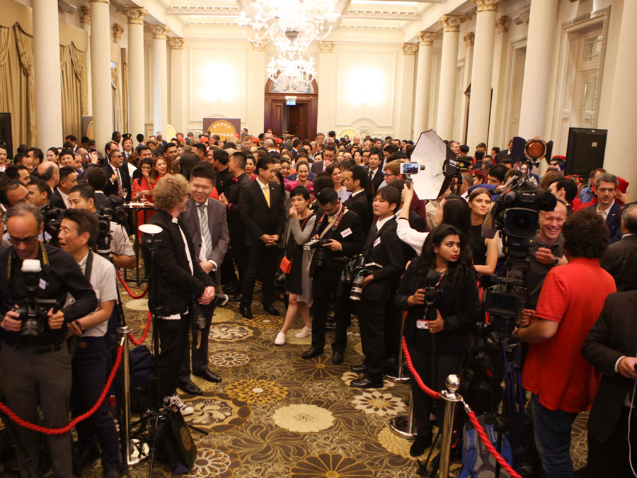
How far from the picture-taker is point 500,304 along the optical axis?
2.82 metres

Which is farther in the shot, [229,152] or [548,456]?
[229,152]

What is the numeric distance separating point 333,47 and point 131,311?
20262 millimetres

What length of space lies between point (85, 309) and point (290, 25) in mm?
12056

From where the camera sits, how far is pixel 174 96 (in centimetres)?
2376

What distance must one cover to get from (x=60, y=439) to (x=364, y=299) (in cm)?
249

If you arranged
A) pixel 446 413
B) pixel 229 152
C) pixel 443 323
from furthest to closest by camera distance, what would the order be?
pixel 229 152
pixel 443 323
pixel 446 413

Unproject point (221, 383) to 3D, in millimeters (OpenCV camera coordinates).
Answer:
(-835, 1235, 4649)

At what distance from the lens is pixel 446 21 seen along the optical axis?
17.3 metres

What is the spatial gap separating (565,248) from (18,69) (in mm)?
11461

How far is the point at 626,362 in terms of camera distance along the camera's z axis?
2.59 metres

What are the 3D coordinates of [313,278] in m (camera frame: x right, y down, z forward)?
(-0.05, 0.37, 5.12)

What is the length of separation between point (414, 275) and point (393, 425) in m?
1.21

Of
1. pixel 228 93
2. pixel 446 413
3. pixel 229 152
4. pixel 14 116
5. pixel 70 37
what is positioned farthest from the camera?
pixel 228 93

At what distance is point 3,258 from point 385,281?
2.78m

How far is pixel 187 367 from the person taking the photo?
4382mm

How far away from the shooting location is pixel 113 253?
4066 millimetres

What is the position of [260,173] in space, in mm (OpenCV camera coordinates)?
(-666, -746, 6194)

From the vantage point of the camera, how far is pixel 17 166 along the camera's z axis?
5.52 m

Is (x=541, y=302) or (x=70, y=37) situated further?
(x=70, y=37)

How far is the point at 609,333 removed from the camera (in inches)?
109

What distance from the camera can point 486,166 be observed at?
931 centimetres

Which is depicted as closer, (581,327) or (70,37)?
(581,327)
